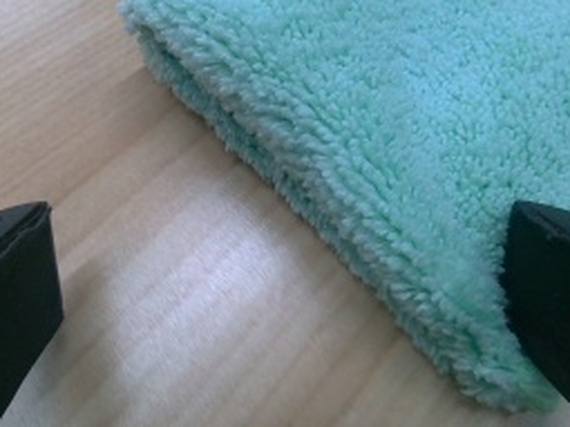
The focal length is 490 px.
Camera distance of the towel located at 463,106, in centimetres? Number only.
10.1
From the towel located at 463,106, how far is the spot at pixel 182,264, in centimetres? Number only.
6.7
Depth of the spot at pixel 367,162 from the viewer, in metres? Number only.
0.091
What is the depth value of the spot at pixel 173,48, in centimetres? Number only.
9.9
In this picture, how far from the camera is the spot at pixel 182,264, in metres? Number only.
0.105
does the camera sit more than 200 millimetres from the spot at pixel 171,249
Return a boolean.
False
